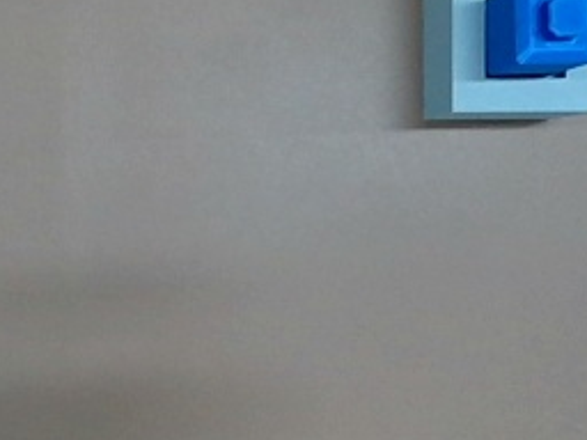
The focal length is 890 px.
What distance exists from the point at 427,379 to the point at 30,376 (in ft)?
0.905

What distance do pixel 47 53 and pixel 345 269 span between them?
251mm

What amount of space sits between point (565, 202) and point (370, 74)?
0.164 meters

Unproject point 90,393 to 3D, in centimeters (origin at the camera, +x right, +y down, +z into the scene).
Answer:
(-14.1, 12.0, 60.5)

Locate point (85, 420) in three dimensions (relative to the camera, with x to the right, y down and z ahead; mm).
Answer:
(-144, 139, 606)

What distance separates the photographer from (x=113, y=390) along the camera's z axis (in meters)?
0.606

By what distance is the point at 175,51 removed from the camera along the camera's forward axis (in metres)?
0.602

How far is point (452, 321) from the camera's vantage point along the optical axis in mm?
624

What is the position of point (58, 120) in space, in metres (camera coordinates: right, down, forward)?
(-0.160, -0.068, 0.597)

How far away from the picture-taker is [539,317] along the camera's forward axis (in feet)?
2.062

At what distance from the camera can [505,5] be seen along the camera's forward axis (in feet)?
1.684

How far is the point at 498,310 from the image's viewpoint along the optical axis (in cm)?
62.6

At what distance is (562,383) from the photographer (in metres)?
0.631

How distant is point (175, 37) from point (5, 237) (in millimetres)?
179

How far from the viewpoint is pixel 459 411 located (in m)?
0.626

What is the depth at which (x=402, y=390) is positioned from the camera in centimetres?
62.2

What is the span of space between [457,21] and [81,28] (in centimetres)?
25.0

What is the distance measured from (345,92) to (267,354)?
7.43 inches
